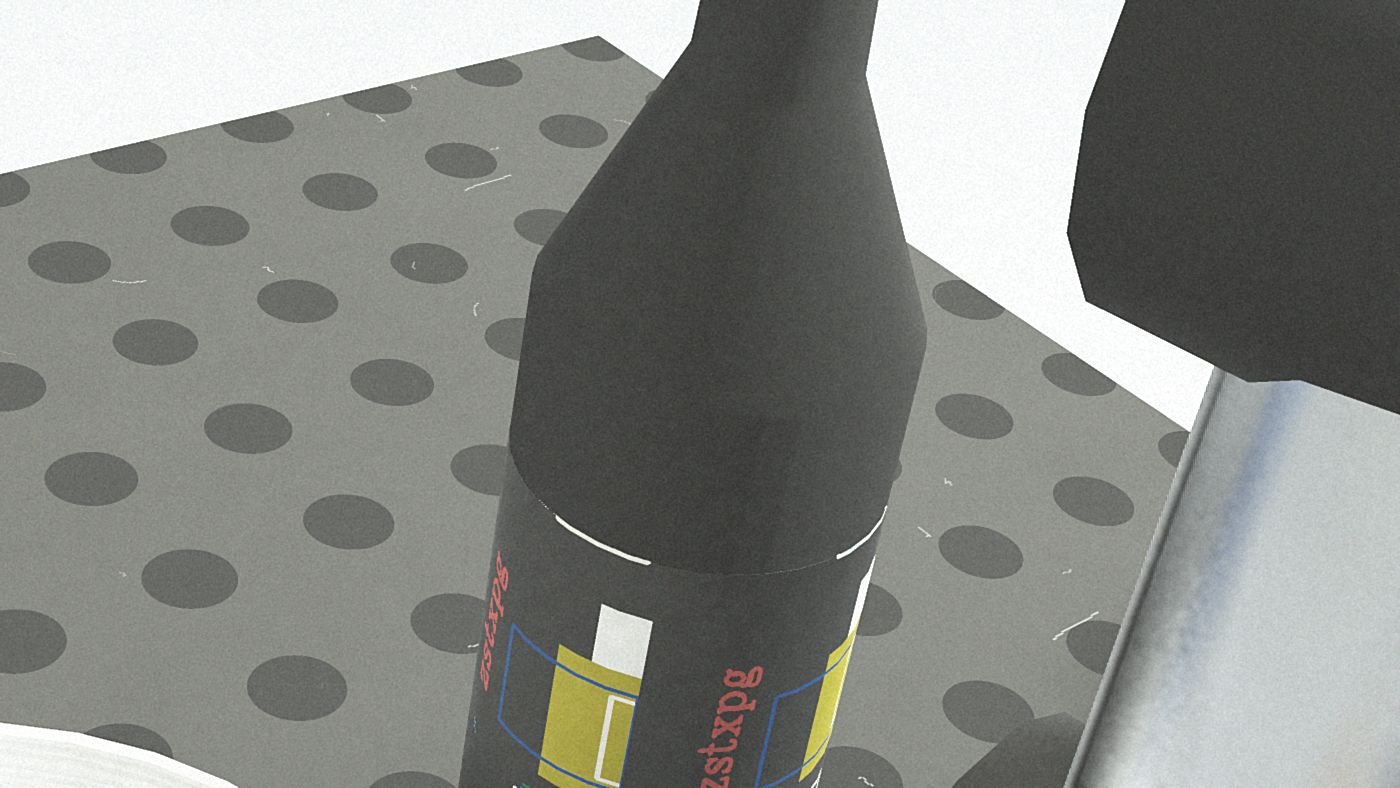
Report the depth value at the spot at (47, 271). 0.788m
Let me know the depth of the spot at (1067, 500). 0.773m
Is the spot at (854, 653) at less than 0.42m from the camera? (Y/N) N
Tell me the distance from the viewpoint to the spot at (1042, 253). 2.454m
